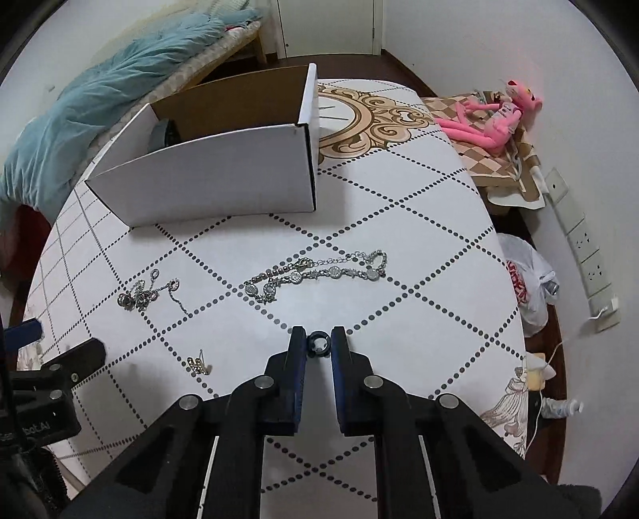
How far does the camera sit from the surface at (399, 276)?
~0.143m

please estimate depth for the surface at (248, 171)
~0.133m

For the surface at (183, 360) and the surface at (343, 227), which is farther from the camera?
The surface at (343, 227)

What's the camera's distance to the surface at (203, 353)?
~0.129m

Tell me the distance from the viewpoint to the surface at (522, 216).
~0.577m

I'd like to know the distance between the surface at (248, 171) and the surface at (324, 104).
~0.183m

